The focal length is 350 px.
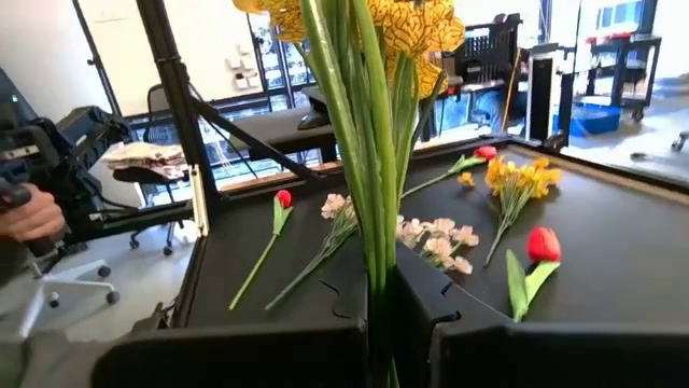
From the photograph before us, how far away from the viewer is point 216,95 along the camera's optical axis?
3.12 meters

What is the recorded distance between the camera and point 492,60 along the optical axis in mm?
2470

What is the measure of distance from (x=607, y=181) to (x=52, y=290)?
289.2 cm

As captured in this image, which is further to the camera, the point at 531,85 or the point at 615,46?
the point at 615,46

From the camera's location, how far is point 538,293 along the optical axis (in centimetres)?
38.7

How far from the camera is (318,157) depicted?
3.819 ft

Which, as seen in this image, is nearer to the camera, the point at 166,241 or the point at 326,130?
the point at 326,130

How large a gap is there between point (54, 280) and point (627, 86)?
5.46m

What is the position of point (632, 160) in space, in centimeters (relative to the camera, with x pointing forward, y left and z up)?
(290.3, -234.9, 30.1)

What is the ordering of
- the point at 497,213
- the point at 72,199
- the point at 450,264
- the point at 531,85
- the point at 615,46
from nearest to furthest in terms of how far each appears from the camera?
the point at 450,264, the point at 497,213, the point at 72,199, the point at 531,85, the point at 615,46

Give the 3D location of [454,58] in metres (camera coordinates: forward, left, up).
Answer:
(2.359, -0.697, 0.926)

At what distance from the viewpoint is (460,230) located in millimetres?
492

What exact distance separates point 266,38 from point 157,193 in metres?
1.66

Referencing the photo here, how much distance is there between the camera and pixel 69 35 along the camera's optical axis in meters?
2.69

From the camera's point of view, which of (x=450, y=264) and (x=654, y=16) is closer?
(x=450, y=264)

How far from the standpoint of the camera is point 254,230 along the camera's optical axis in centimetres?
62.9

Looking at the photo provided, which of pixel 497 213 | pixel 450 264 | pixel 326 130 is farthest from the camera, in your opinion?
pixel 326 130

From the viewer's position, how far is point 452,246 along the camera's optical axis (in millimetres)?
486

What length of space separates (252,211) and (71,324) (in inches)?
74.55

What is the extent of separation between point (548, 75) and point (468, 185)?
7.215 ft

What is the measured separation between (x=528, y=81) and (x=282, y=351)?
288.2 cm

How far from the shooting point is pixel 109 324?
6.036 ft

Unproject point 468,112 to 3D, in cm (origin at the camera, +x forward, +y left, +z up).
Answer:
(353.9, -118.6, 84.2)
